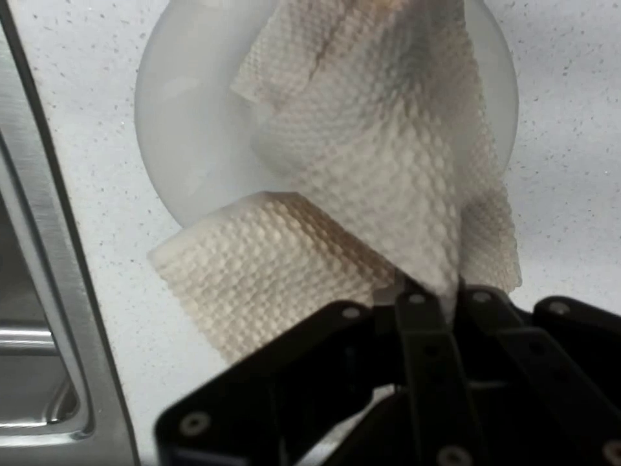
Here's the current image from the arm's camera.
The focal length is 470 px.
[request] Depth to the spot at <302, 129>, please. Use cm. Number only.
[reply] 15.5
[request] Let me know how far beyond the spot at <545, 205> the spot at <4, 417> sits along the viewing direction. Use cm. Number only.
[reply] 19.6
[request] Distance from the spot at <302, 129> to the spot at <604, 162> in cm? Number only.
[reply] 28.9
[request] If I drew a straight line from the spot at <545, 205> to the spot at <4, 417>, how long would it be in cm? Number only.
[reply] 61.2
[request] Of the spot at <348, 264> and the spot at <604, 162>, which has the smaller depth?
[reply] spot at <348, 264>
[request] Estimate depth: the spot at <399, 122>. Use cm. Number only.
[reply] 14.2
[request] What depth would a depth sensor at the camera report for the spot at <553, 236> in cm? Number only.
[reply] 38.1
